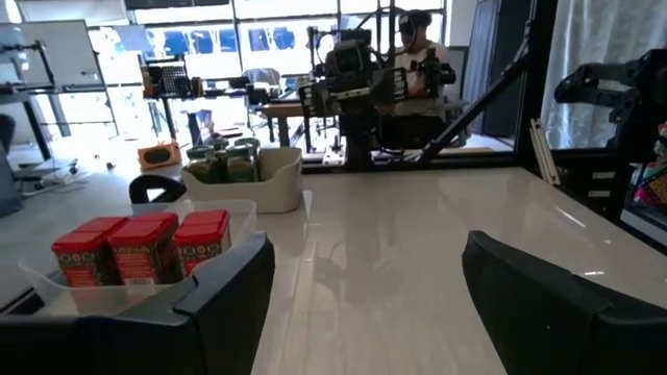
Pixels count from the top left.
Q1. Say the depth of the surface at 193,39. Answer in cm. Answer in a sentence.
A1. It's about 306.0 cm away.

Q2. What's the range from the camera to the surface at 409,175 in cm? Answer in a sentence.
A2. The camera is 55.5 cm from the surface at 409,175.

Q3. The surface at 70,207: less than 400 cm from camera? Answer yes or no.
A3. Yes

Q4. What distance is the surface at 472,27 from the camera at in cm? Answer in a sentence.
A4. Its depth is about 308.4 cm.

Q5. Tell me the distance from the camera to the surface at 334,226. Answer in cm. Tell me briefly.
A5. Depth: 41.9 cm.

Q6. Quick sanity check: the surface at 464,154 more than 30 cm out from the camera? Answer yes or no.
A6. Yes

Q7. Estimate the distance from the camera to the surface at 277,280. Answer in cm. Tell me briefly.
A7. Close to 33.1 cm.

